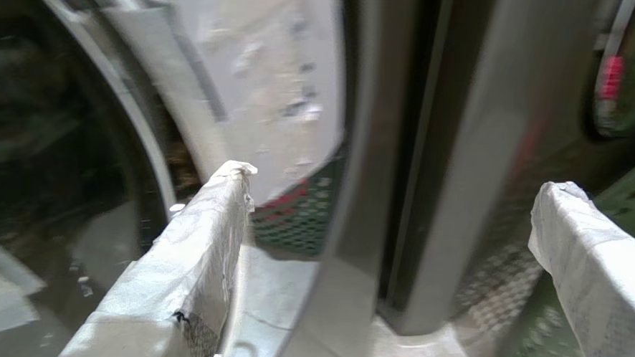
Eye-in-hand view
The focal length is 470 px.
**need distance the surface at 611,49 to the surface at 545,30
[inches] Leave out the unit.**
4

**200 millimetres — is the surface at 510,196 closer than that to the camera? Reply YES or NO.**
NO

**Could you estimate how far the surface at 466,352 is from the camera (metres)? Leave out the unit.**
0.64

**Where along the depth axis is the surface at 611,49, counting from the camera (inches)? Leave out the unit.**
12

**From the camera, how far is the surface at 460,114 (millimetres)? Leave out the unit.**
286

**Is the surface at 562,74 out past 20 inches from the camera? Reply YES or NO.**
NO

